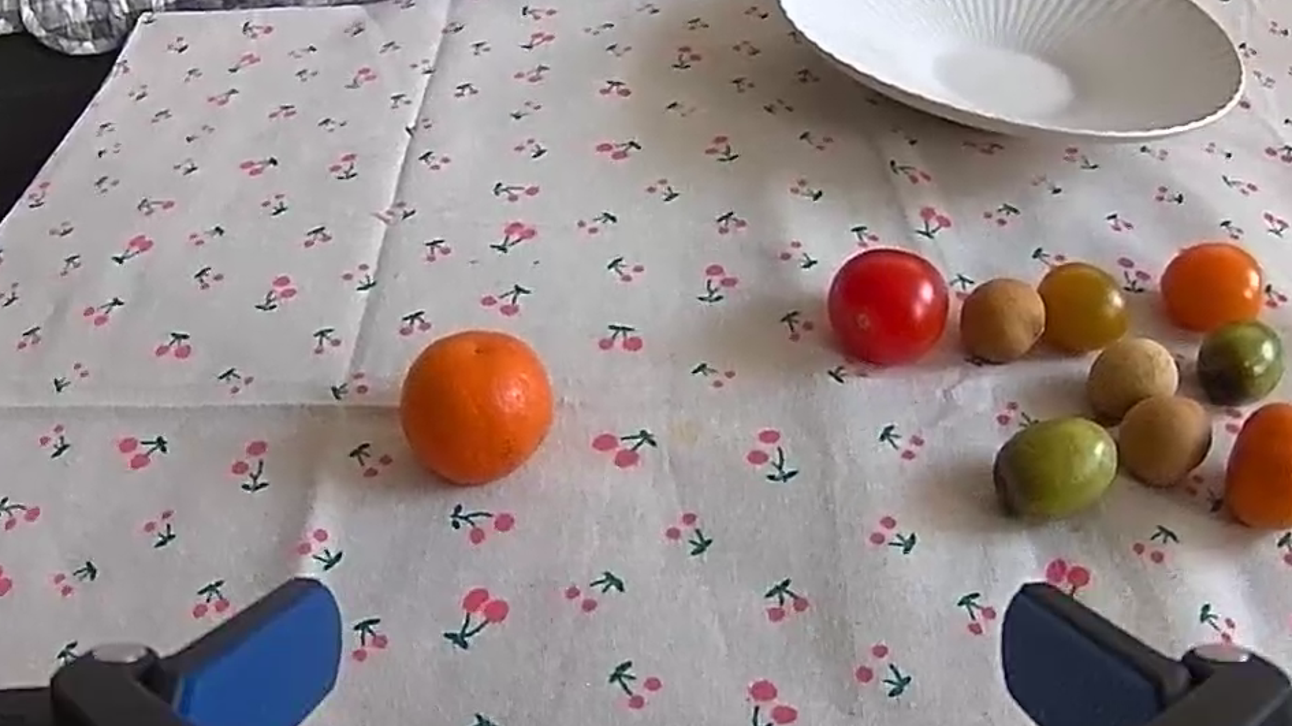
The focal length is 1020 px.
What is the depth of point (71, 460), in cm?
28.2
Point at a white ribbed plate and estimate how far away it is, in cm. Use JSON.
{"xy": [1008, 33], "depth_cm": 46.6}
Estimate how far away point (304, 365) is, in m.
0.312
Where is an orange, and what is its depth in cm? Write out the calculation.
Pixel: (476, 402)
Endpoints: (475, 331), (475, 484)
Apparent span = 484 - 331 = 153 px
Physical span ~ 4.1 cm
Distance = focal length * physical span / apparent span = 1020 * 4.1 / 153 = 27.3 cm
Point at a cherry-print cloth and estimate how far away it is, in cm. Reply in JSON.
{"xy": [711, 637], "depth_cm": 24.4}
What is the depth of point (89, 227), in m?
0.370
